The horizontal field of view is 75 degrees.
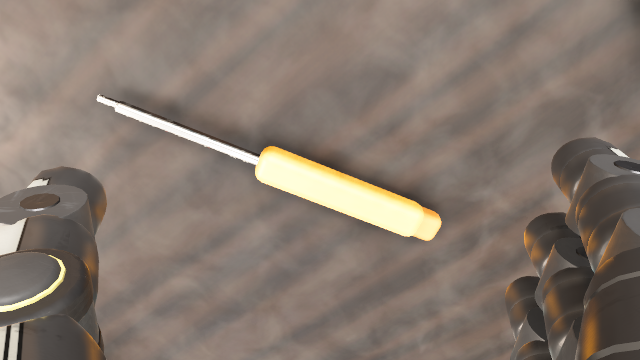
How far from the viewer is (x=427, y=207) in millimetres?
323

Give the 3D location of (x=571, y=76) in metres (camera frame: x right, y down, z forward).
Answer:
(0.169, -0.070, 0.278)

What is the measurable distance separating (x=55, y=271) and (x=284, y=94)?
0.697 ft

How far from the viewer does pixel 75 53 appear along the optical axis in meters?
0.28

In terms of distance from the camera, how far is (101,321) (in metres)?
0.38

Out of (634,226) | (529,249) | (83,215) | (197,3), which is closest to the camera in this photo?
(634,226)

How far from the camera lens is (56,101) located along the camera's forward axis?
0.29m

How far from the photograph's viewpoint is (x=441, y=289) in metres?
0.36

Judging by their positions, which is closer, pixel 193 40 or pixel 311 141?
pixel 193 40

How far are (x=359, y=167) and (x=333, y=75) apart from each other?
0.07m

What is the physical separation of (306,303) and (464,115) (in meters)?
0.21

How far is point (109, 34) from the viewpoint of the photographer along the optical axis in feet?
0.89

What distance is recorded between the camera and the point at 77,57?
0.28 meters

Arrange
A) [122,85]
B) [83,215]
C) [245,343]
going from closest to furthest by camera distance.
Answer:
1. [83,215]
2. [122,85]
3. [245,343]

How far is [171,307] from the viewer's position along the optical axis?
37.1cm

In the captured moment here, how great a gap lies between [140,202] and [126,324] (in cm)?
13.3

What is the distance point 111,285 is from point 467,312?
31.4 cm

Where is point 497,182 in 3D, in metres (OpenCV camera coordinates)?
(0.134, 0.002, 0.313)

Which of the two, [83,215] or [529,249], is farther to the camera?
[529,249]

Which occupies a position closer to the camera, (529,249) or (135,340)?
(529,249)

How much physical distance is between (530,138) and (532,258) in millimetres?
174

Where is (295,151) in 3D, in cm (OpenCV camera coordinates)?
(-1.8, -2.1, 30.5)

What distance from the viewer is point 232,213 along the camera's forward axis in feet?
1.08
